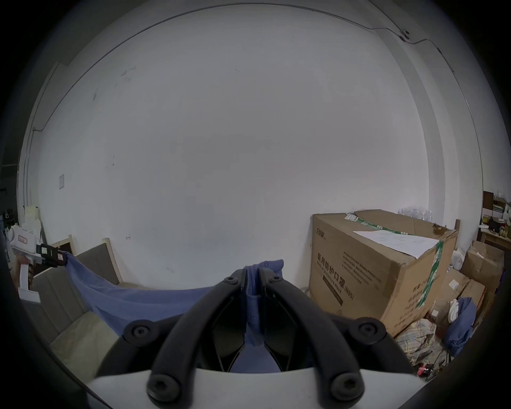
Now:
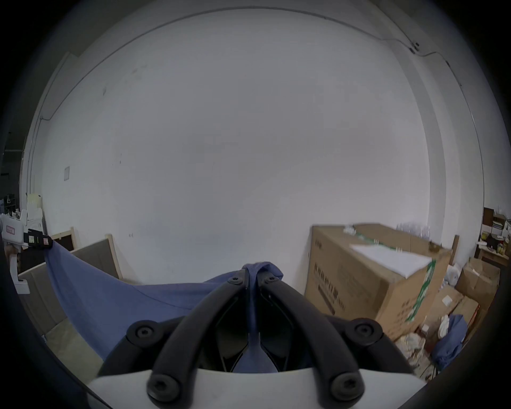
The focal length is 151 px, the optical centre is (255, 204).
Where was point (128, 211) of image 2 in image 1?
[124, 213]
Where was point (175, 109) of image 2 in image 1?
[165, 105]
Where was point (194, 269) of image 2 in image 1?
[193, 267]
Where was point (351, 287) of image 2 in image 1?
[359, 275]
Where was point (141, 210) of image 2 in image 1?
[136, 210]
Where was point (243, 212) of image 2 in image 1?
[241, 205]
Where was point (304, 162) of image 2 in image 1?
[300, 150]
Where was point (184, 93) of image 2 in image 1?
[173, 89]
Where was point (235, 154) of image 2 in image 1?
[228, 146]
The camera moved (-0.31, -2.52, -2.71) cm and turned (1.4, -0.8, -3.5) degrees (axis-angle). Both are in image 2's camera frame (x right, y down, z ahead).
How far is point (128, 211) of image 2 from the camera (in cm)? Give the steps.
In image 1: (124, 213)
Lens distortion: too large to triangulate
Depth ~ 83.3 cm
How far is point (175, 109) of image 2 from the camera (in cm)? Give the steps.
In image 1: (165, 105)
Lens distortion: too large to triangulate
Depth ~ 75.3 cm
